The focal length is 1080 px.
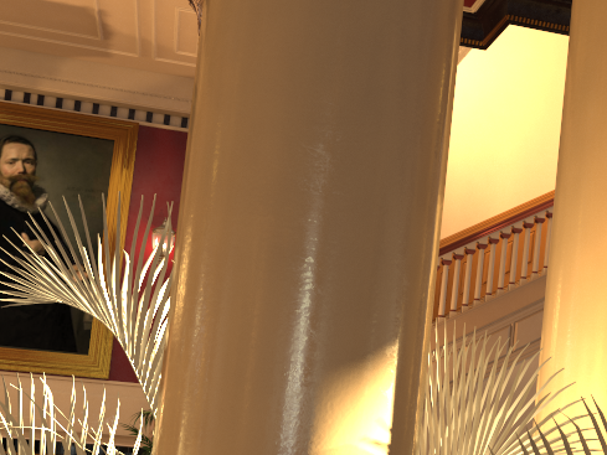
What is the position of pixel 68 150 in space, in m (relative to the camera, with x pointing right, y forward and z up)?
(-3.03, 15.11, 0.96)

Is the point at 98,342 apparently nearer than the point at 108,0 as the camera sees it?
No

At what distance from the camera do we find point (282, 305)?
1.32 m

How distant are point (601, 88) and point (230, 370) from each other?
54.5 inches

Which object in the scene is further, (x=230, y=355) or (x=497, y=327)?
(x=497, y=327)

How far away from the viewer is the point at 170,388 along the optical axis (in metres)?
1.39

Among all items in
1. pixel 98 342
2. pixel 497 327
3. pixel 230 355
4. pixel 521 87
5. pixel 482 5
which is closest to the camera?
pixel 230 355

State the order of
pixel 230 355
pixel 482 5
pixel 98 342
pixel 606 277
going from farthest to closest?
1. pixel 98 342
2. pixel 482 5
3. pixel 606 277
4. pixel 230 355

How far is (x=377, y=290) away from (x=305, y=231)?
116 mm

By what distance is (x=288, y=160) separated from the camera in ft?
4.43

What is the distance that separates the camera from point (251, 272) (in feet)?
4.39

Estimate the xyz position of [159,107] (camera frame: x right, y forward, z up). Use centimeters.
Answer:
(-186, 1502, 154)

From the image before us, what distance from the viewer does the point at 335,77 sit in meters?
1.37

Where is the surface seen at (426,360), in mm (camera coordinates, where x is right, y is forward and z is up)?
(167, 1439, -178)

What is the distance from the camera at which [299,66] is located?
1373 millimetres

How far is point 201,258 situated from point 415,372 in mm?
307

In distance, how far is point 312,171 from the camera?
1348 mm

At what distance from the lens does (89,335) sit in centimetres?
1475

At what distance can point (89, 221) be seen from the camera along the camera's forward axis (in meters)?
15.0

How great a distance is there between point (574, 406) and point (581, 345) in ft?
0.44

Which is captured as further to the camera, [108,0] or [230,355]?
[108,0]

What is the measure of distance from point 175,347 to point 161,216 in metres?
13.9

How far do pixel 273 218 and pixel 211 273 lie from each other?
10cm
